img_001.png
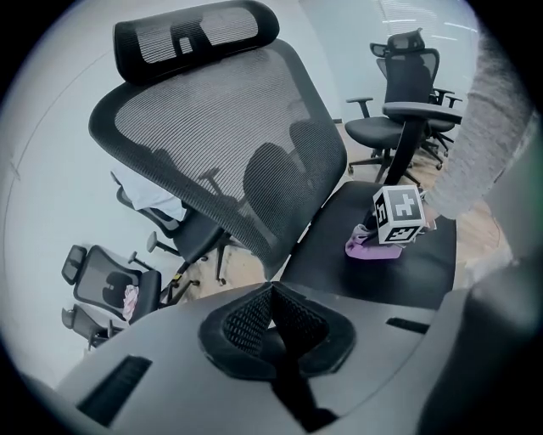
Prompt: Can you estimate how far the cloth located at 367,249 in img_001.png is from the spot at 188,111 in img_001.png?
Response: 47.6 cm

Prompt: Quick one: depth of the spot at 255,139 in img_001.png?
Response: 21.6 cm

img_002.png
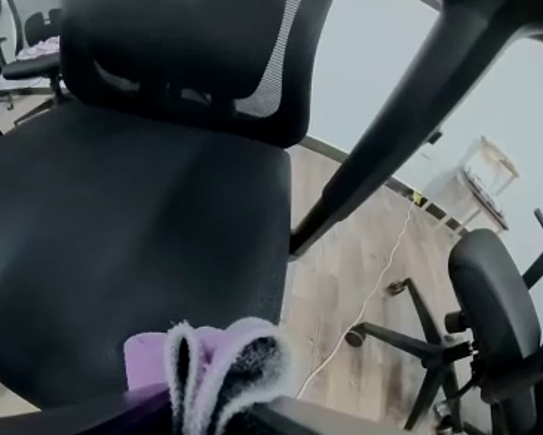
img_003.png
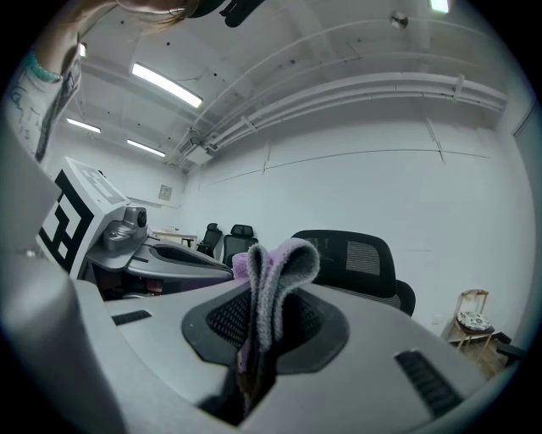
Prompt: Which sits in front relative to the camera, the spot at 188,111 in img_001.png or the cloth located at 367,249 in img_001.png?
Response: the spot at 188,111 in img_001.png

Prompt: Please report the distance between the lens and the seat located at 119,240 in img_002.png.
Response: 17.3 cm

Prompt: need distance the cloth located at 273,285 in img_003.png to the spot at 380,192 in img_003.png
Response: 150.5 cm

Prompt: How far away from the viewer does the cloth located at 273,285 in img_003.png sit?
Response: 7.0 cm

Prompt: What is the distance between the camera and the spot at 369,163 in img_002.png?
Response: 18.4 cm

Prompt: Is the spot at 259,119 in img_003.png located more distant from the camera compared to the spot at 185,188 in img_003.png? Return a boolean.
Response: false

